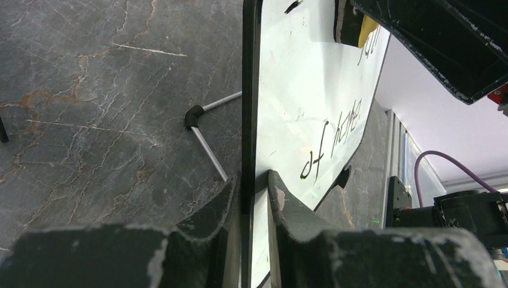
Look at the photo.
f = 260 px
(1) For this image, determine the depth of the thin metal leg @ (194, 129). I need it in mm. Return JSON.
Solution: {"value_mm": 236}
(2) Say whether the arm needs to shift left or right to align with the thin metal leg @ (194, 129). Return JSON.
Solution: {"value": "left"}
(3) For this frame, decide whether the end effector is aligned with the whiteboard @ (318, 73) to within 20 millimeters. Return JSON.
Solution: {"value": false}
